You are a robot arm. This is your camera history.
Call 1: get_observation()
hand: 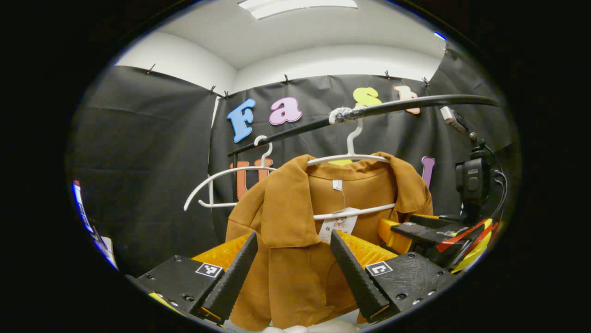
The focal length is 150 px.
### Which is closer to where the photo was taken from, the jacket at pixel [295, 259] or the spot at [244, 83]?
The nearer one is the jacket at pixel [295, 259].

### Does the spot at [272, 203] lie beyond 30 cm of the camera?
no

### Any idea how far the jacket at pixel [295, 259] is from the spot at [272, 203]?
I'd say 10.0 cm.

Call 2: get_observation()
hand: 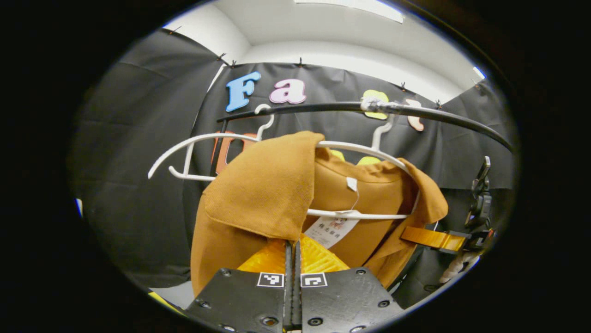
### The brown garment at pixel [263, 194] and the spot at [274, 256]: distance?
approx 5.8 cm

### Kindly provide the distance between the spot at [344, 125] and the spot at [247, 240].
72.5 cm

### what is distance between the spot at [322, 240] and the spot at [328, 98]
I get 79.3 cm.

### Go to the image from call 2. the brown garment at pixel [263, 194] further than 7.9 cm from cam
yes

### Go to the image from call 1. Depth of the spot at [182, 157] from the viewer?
Close to 70.2 cm.

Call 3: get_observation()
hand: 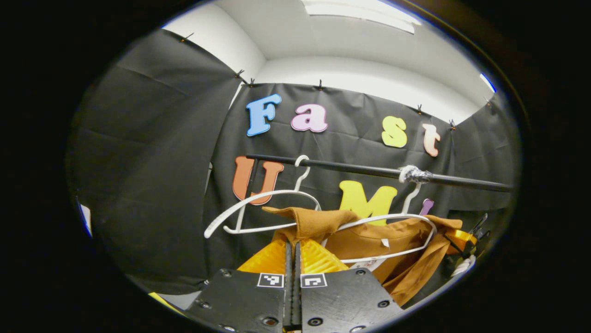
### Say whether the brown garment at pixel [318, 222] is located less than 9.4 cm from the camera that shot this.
no

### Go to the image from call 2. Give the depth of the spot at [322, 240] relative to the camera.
17.2 cm from the camera.

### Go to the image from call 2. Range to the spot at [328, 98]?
Roughly 71.6 cm from the viewpoint.

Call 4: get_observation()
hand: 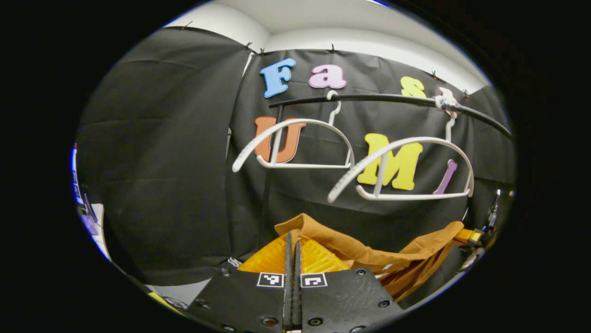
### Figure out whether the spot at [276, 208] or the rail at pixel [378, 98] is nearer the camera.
The closer one is the rail at pixel [378, 98].

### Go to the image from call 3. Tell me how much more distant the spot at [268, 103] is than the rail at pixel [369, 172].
63.3 cm behind.

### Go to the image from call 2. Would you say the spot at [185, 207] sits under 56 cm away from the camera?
no

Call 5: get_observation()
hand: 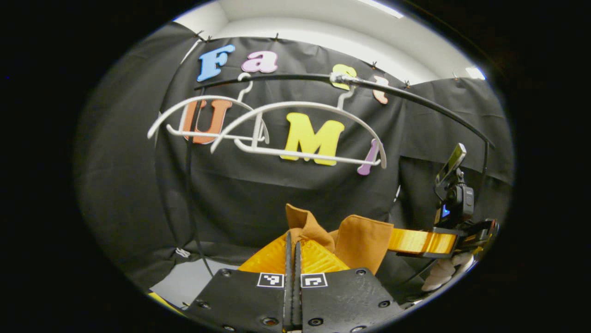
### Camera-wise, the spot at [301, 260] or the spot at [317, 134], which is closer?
The spot at [301, 260].

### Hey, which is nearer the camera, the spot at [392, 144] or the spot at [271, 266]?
That's the spot at [271, 266].

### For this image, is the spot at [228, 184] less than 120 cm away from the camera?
yes

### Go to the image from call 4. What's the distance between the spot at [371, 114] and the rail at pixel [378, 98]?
It's about 51.8 cm.

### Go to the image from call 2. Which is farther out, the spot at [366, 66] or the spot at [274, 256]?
It would be the spot at [366, 66].

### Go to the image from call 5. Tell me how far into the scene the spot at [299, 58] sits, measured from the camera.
The spot at [299, 58] sits about 64.4 cm away.

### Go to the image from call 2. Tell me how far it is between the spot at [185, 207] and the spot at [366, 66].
The distance is about 168.2 cm.

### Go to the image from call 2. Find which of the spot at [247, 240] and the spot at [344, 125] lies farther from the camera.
The more distant is the spot at [344, 125].

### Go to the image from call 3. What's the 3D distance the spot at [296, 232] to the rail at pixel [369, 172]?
Around 16.7 cm.

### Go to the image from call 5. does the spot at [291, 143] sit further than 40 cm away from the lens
yes

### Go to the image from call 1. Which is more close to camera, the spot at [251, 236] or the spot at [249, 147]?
I'd say the spot at [251, 236].

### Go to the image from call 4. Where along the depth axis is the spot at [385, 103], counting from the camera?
Depth: 58.8 cm.

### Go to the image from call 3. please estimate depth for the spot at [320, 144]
The camera is 77.5 cm from the spot at [320, 144].

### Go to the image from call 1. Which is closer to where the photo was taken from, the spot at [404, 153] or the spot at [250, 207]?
That's the spot at [250, 207].

